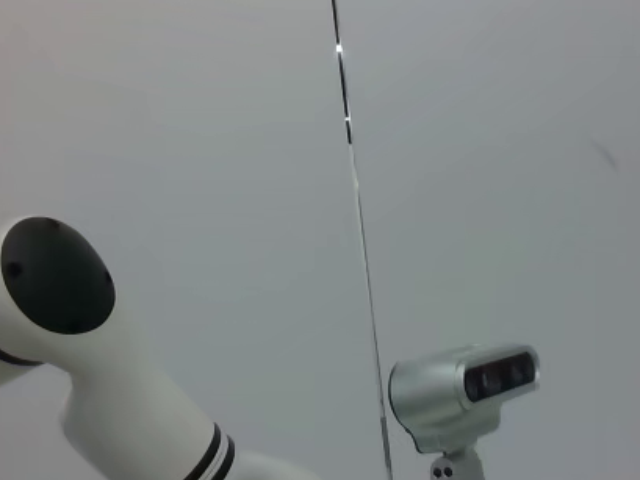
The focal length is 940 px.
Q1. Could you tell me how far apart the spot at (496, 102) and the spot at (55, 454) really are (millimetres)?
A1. 513 millimetres

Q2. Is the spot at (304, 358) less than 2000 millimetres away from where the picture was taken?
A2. yes

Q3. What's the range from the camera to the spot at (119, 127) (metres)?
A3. About 0.88 metres from the camera.

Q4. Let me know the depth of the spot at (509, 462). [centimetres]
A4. 87 centimetres, roughly.

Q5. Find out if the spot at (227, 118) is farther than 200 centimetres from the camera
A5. no

